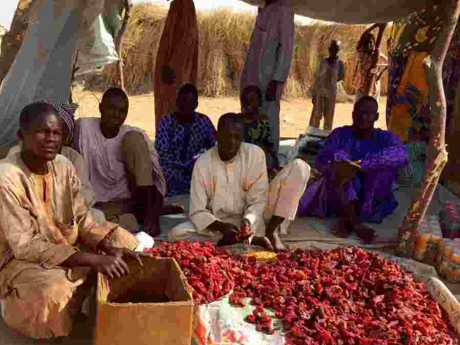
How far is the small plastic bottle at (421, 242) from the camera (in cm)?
433.2
